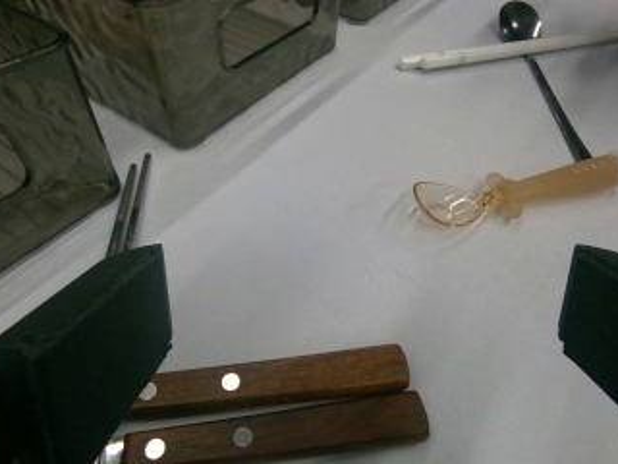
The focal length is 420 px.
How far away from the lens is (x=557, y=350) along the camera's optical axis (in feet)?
0.54

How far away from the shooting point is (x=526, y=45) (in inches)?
11.98

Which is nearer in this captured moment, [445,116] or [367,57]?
[445,116]

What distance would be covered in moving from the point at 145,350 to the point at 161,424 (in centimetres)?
7.6

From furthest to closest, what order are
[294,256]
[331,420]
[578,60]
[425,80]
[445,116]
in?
[578,60] > [425,80] > [445,116] > [294,256] > [331,420]

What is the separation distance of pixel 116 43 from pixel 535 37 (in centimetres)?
29.6

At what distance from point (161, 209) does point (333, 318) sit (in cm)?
9.8

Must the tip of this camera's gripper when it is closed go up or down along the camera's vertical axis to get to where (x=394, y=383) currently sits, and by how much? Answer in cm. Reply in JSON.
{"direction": "down", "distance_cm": 4.5}

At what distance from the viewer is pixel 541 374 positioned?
0.16 meters

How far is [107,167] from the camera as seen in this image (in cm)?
19.2

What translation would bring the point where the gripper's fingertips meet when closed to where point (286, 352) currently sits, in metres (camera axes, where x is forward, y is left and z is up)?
(0.048, 0.023, -0.039)

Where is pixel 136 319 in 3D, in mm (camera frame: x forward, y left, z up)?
(77, 31, -16)

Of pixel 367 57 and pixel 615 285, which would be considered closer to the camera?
pixel 615 285

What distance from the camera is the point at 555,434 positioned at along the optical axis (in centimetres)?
14.5

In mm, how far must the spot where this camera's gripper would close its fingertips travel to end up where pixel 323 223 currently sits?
90

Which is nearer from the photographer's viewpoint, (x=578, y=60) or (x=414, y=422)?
(x=414, y=422)

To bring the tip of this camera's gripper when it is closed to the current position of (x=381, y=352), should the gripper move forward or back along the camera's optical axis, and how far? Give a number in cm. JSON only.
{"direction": "forward", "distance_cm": 3.6}

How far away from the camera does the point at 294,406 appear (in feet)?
0.48

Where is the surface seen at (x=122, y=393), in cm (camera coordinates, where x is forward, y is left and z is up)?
(7.4, 3.2, -2.8)

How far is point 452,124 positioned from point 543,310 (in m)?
0.13

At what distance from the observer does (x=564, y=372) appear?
159 millimetres

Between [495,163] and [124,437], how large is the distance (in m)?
0.22

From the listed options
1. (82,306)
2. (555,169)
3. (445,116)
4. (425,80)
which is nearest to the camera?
(82,306)

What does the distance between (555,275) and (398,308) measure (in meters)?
0.08

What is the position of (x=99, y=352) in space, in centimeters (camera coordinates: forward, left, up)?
(6.8, 3.3, -1.9)

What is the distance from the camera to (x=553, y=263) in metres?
0.19

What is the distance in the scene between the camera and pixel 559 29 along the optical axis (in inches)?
13.27
